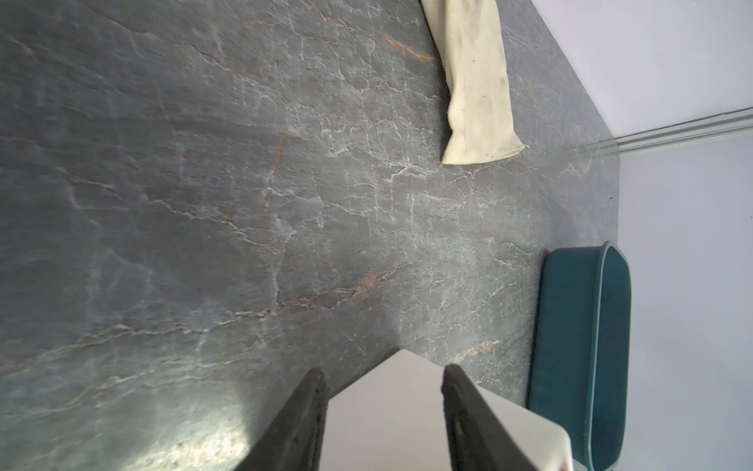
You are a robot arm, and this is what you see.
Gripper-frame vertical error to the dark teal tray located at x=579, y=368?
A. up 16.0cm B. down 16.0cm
B. down 16.0cm
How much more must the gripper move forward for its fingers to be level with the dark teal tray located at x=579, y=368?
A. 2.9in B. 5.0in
B. 5.0in
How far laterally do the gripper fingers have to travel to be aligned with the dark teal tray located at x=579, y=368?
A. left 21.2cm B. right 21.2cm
B. right 21.2cm
